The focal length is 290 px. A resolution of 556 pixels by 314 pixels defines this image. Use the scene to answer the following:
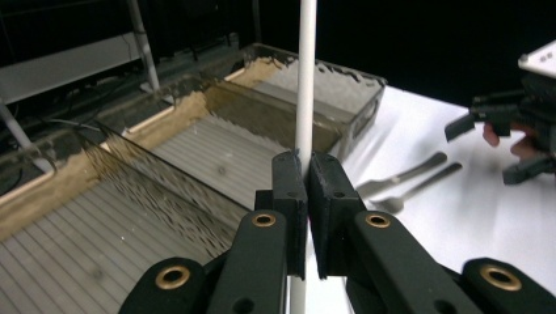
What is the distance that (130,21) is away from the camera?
1776 mm

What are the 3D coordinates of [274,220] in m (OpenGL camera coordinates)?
(-0.001, -0.015, -0.069)

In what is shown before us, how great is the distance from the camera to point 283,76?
0.547 m

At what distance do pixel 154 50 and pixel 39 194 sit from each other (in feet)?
7.183

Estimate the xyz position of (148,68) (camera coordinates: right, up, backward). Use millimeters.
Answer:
(-796, 548, -1744)

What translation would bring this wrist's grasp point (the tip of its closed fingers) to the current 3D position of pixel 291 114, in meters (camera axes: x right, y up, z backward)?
(0.008, 0.062, -0.250)

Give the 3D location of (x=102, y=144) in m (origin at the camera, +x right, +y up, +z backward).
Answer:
(-0.218, 0.016, -0.352)

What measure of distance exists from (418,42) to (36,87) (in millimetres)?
1695

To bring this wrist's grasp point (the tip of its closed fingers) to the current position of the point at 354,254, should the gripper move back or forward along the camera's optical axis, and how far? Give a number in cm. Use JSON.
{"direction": "back", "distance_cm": 4.0}

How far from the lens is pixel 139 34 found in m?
1.636

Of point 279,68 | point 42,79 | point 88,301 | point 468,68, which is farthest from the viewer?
point 42,79

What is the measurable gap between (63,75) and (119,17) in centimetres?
52.7

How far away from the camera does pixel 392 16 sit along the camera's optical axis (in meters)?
0.842

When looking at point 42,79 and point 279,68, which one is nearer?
point 279,68

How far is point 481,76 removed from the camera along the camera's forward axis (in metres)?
0.784

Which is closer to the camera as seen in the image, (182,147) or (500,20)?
(182,147)

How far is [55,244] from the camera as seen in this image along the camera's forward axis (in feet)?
0.964

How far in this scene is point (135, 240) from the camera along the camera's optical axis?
300 mm

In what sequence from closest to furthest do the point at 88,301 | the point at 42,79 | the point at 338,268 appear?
the point at 338,268 < the point at 88,301 < the point at 42,79

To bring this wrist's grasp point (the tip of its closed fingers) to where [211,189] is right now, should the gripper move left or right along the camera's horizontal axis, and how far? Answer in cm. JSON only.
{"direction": "left", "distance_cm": 7.0}

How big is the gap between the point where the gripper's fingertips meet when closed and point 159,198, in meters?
0.210

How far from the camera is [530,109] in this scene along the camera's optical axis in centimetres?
32.4

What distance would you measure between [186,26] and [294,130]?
93.02 inches

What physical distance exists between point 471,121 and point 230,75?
382 millimetres

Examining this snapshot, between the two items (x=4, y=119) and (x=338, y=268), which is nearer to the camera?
(x=338, y=268)

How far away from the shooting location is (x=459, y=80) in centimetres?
81.9

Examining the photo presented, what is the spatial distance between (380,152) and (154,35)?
2.252 metres
